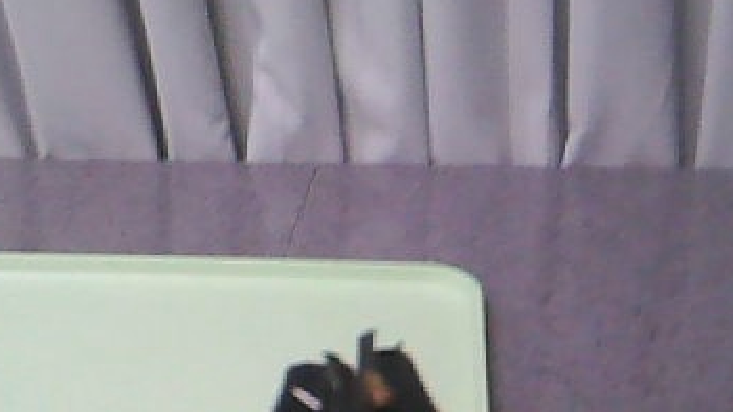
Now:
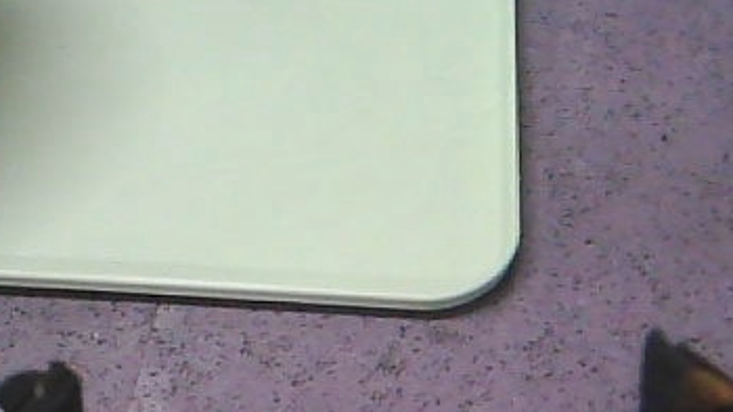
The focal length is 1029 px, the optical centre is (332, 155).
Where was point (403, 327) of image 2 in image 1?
out of view
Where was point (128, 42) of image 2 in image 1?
[146, 378]
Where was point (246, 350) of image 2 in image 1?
out of view
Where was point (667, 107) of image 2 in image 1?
out of view
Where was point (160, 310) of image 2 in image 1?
out of view
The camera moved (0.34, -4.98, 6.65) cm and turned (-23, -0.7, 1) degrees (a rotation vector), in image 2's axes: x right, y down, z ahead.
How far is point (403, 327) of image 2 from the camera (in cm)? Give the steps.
Match in image 1: out of view, so can't triangulate
Depth ≈ 36.0 cm
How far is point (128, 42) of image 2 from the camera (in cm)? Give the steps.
Match in image 1: (146, 378)
Lens distortion: small
With the camera's turn undone = (146, 378) rotated by (23, 0.7, -1) degrees = (160, -38)
Disparity in y = -38 − 42 = -80 px
Pixels from centre = -38 − 155 = -193 px
Depth = (focal length × move down − pixels from centre × move ahead) ÷ disparity = (1029 × (-4.98) − (-193) × 6.65) ÷ (-80) = (-5124.42 − (-1283.45)) ÷ (-80) = -3840.97 ÷ (-80) = 48.0 cm
